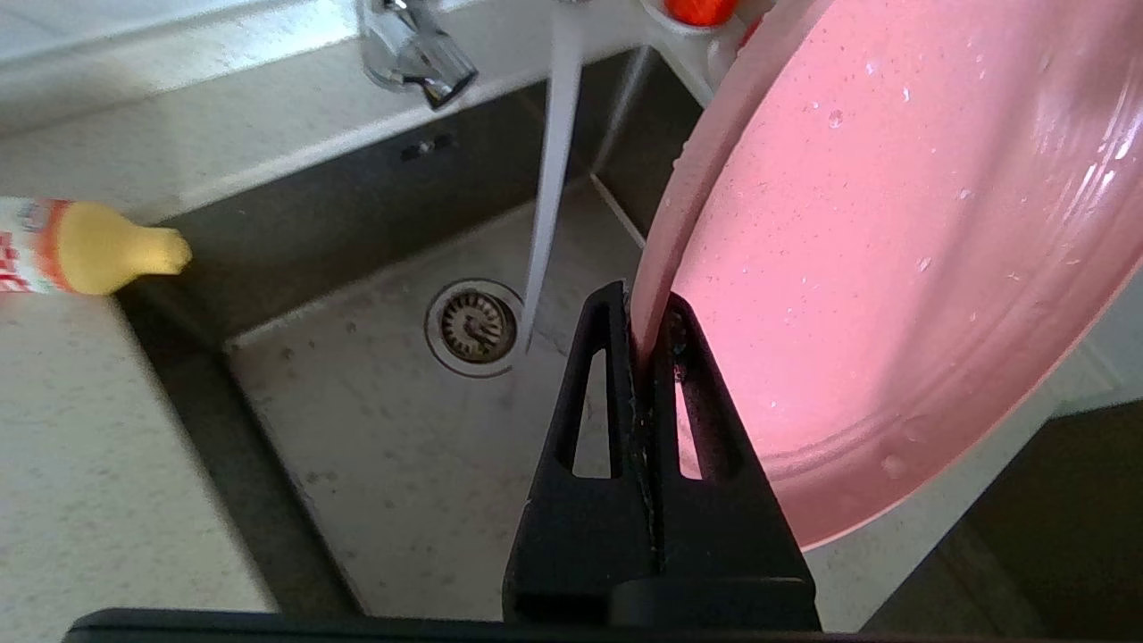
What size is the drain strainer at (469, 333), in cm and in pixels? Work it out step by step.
Actual size ≈ 10.4 cm
Opposite edges: (461, 373), (480, 280)
Size in pixels = √((480 - 461)² + (373 - 280)²) = 95 px
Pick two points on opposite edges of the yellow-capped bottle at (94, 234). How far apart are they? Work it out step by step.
Actual size ≈ 4.9 cm
Opposite edges: (93, 294), (96, 203)
Size in pixels = √((96 - 93)² + (294 - 203)²) = 91 px
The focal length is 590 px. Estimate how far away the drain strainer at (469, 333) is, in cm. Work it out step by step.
Depth = focal length · actual size / size in pixels = 590 · 10.4 / 95 = 64.6 cm
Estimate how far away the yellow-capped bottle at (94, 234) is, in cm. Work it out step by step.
Depth = focal length · actual size / size in pixels = 590 · 4.9 / 91 = 31.8 cm
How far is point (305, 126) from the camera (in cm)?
39.7
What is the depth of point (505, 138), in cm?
51.8
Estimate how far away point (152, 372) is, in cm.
33.5
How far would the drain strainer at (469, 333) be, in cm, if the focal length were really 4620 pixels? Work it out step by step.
Depth = focal length · actual size / size in pixels = 4620 · 10.4 / 95 = 505.8 cm
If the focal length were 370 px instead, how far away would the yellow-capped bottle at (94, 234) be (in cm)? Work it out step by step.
Depth = focal length · actual size / size in pixels = 370 · 4.9 / 91 = 19.9 cm
